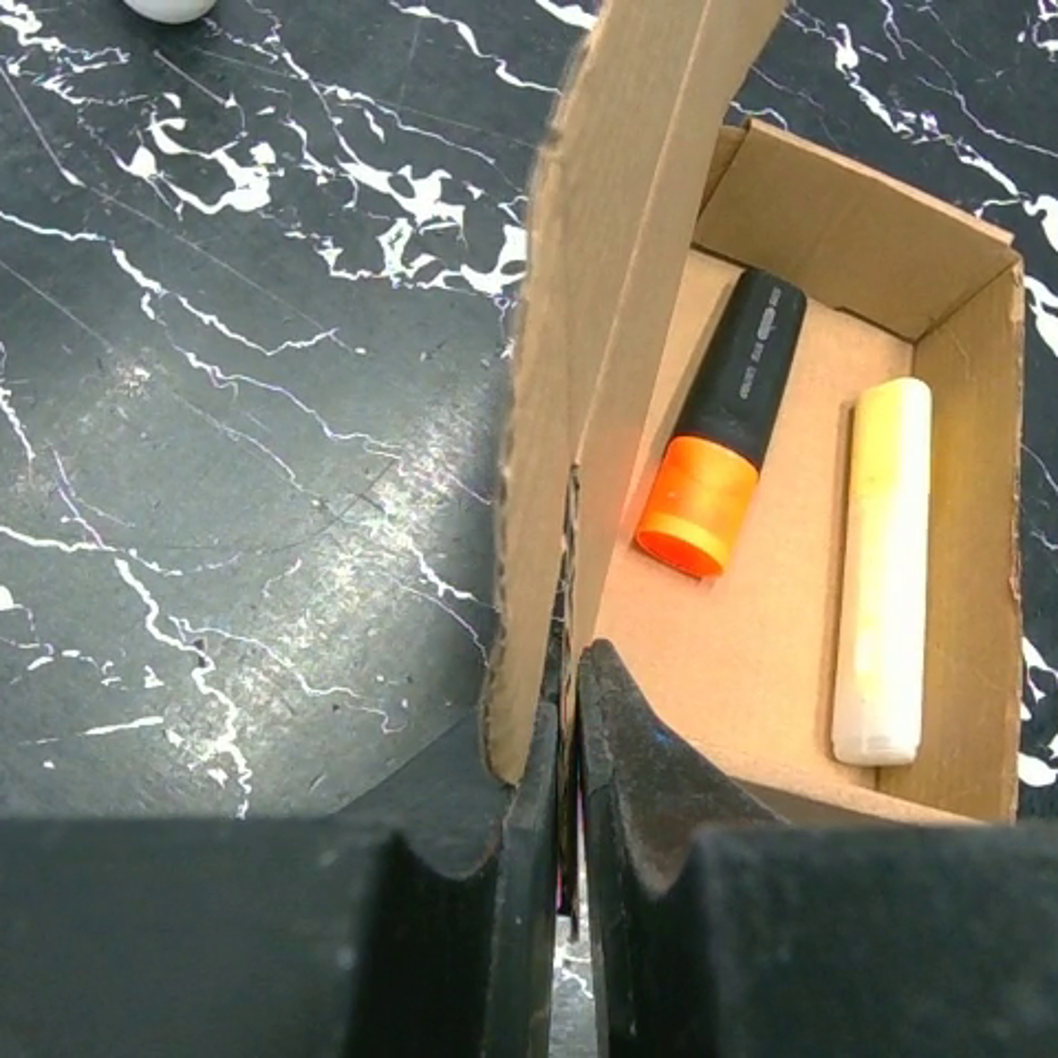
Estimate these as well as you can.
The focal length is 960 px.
Which side of the image, right or left, is farther from the cardboard at (929, 307)?
[A] left [B] right
=> A
Would the cardboard at (929, 307) have to move leftward in the picture to reach its centre?
[A] no [B] yes
=> B
